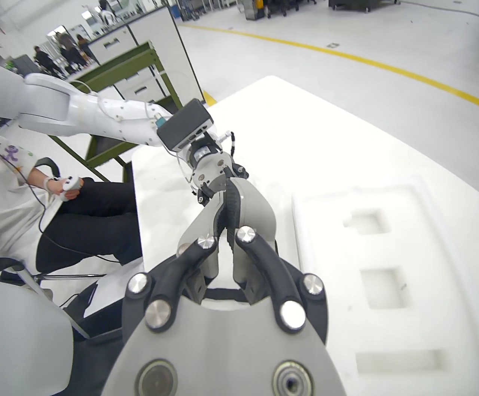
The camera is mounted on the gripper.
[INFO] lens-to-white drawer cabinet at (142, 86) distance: 63 inches
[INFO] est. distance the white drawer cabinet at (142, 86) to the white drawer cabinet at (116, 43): 28 inches
